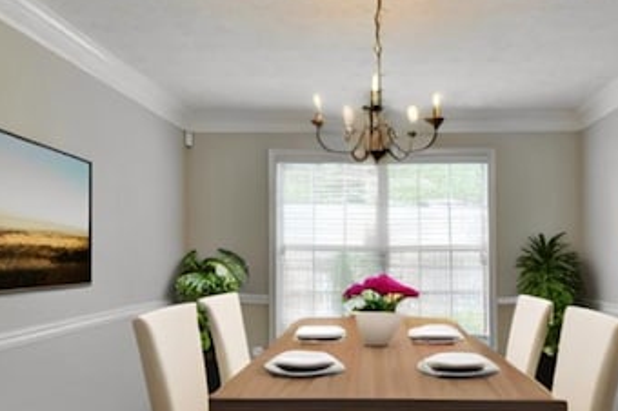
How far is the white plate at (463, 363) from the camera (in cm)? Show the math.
Edge pixels: (418, 365), (497, 365)
Physical size ≈ 25.6 cm
Size in the image = 497 - 418 = 79 px
Focal length ≈ 610 px
Depth = focal length × physical size / size in the image = 610 × 25.6 / 79 = 197.7 cm
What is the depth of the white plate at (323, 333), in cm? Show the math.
Edge pixels: (294, 333), (346, 333)
Physical size ≈ 25.1 cm
Size in the image = 346 - 294 = 52 px
Depth = focal length × physical size / size in the image = 610 × 25.1 / 52 = 294.4 cm
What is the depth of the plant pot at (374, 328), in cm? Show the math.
Edge pixels: (353, 320), (400, 320)
Physical size ≈ 19.5 cm
Size in the image = 400 - 353 = 47 px
Depth = focal length × physical size / size in the image = 610 × 19.5 / 47 = 253.1 cm
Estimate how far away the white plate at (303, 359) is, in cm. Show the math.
Edge pixels: (269, 361), (338, 361)
Physical size ≈ 23.2 cm
Size in the image = 338 - 269 = 69 px
Depth = focal length × physical size / size in the image = 610 × 23.2 / 69 = 205.1 cm
